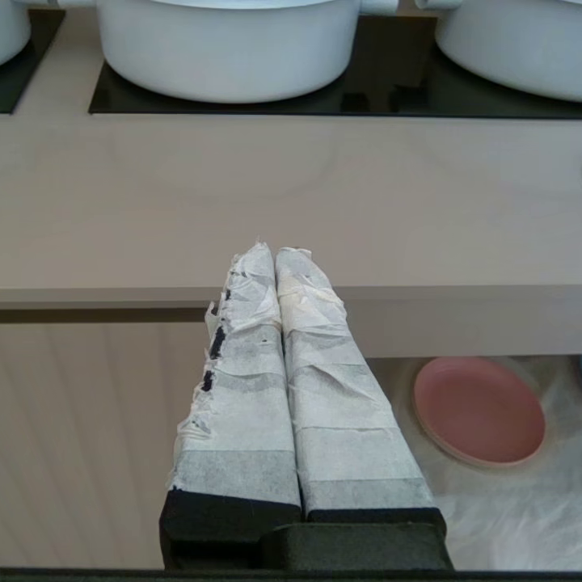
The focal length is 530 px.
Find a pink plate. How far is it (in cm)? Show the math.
Location: (478, 409)
Edge pixels: (416, 412), (542, 412)
Apparent span = 542 - 416 = 126 px
Real span ≈ 19.0 cm
Depth = focal length × real span / apparent span = 530 × 19.0 / 126 = 79.9 cm
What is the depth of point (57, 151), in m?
0.52
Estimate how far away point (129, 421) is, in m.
0.51
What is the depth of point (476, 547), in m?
0.81
